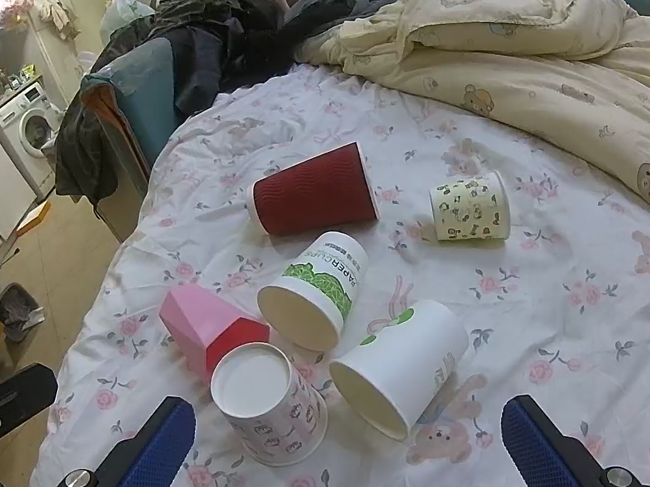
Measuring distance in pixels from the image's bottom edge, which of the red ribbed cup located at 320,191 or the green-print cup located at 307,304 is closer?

the green-print cup

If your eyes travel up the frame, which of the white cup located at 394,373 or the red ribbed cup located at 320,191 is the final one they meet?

the red ribbed cup

